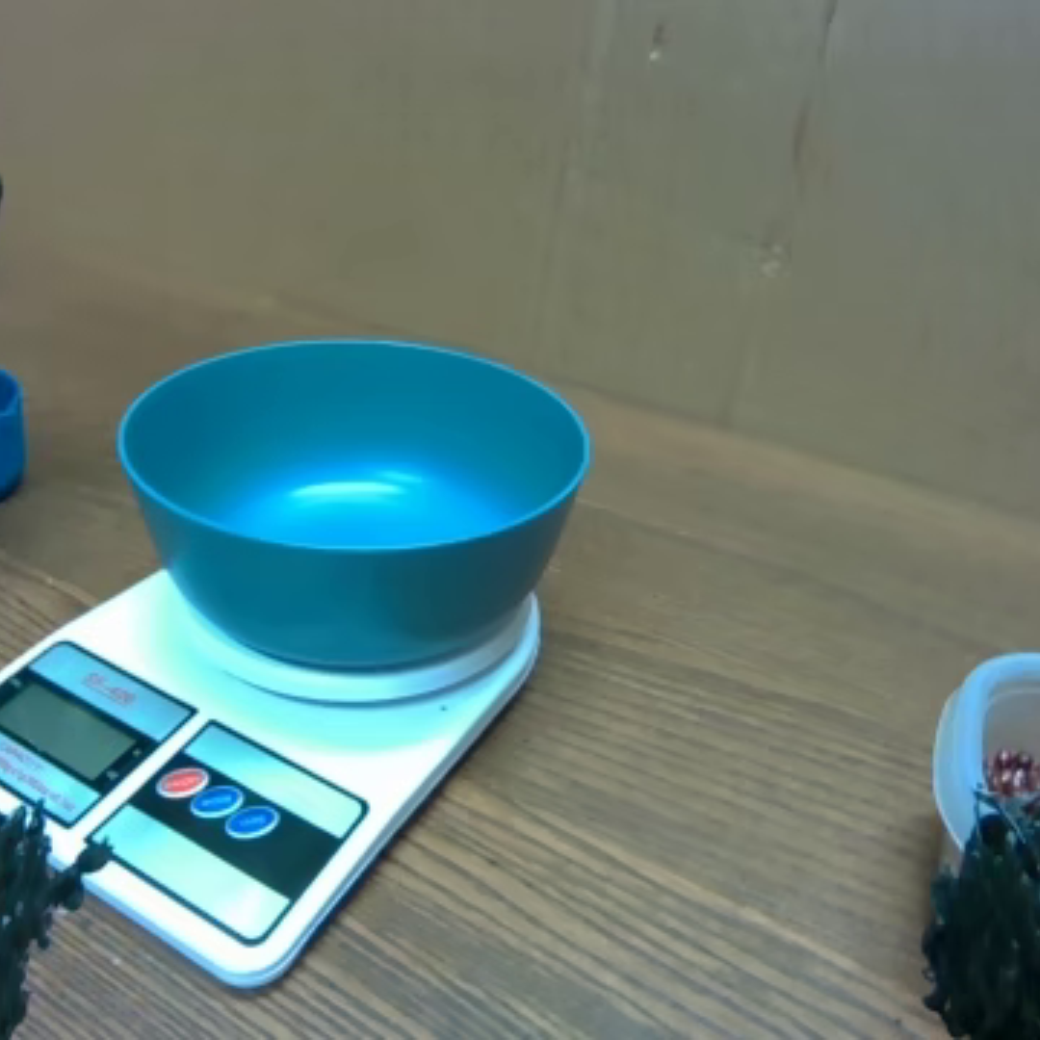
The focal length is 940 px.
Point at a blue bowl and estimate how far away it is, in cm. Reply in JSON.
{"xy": [356, 472], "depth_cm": 42.0}
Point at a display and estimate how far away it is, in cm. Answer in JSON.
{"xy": [67, 732], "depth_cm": 31.2}
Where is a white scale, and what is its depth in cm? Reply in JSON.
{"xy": [247, 767], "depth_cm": 30.5}
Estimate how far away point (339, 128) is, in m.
0.689
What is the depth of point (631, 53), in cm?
57.6
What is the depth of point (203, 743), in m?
0.310
